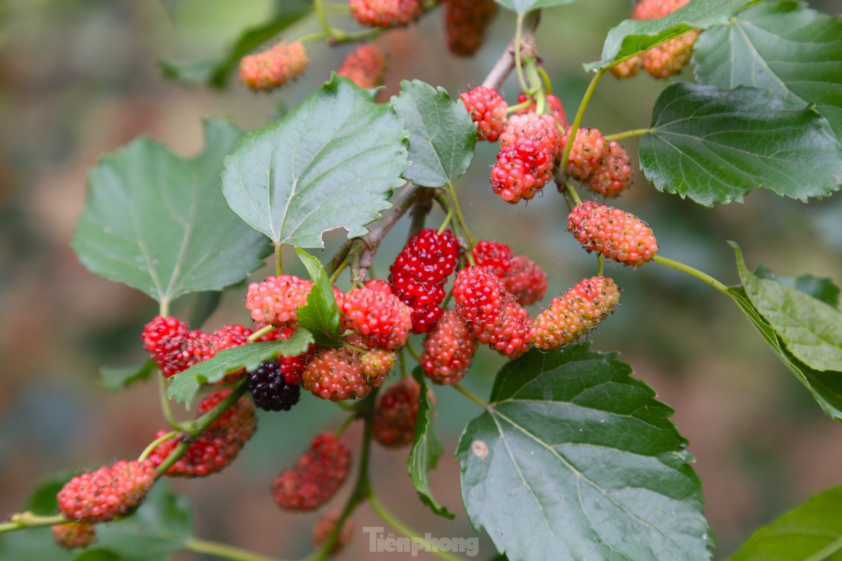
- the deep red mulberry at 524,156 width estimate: 13 mm
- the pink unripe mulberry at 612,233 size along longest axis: 22 mm
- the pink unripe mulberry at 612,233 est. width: 11 mm
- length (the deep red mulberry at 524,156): 23 mm
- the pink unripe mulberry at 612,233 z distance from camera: 210 mm
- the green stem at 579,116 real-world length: 25 mm
